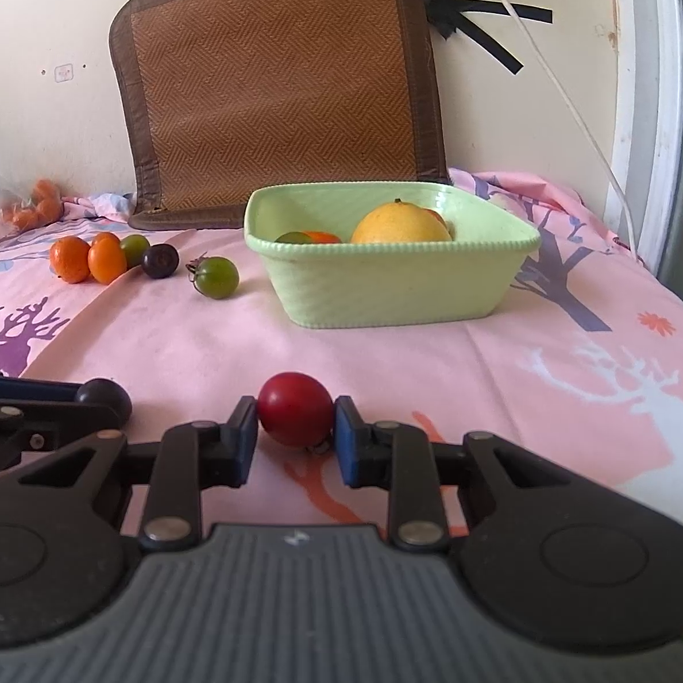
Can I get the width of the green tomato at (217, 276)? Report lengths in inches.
About 1.3 in.
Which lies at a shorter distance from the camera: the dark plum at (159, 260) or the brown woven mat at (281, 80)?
The dark plum.
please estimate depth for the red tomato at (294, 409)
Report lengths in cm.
About 13.8 cm.
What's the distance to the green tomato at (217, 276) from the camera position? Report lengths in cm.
About 27.4 cm.
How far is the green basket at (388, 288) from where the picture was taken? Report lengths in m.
About 0.221 m.
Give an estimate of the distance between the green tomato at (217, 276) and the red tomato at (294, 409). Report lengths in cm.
About 15.4 cm.
